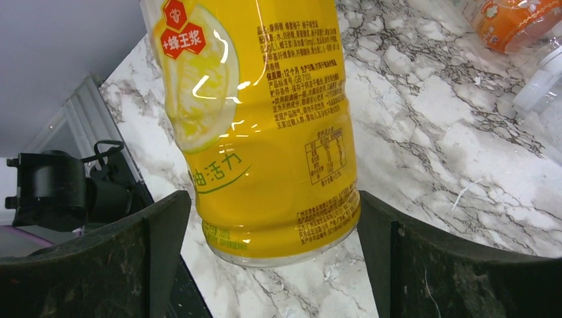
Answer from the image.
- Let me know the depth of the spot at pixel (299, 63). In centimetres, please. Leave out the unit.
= 8.8
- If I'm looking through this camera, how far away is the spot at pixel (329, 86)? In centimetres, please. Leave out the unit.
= 9.5
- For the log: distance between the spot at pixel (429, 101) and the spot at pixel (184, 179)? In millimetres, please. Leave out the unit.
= 329
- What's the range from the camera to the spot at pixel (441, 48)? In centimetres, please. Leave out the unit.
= 31.0
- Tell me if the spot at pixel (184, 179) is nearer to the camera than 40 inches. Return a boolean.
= True
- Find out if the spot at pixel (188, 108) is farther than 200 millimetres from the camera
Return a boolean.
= False
